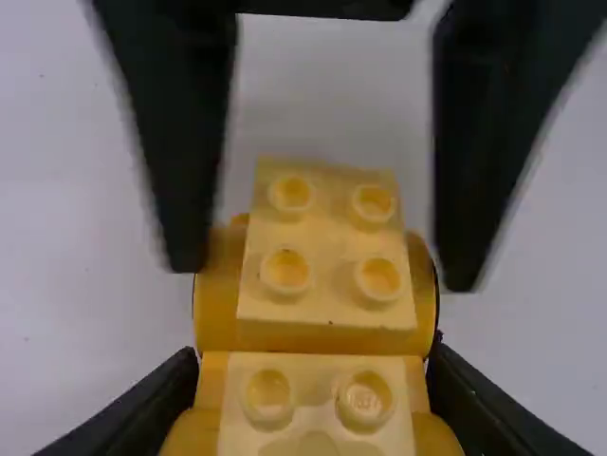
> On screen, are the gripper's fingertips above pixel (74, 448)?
yes
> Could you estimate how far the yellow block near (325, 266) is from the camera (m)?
0.069 metres
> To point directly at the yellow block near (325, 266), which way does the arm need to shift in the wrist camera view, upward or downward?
up
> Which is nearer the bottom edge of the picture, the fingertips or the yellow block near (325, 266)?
the fingertips
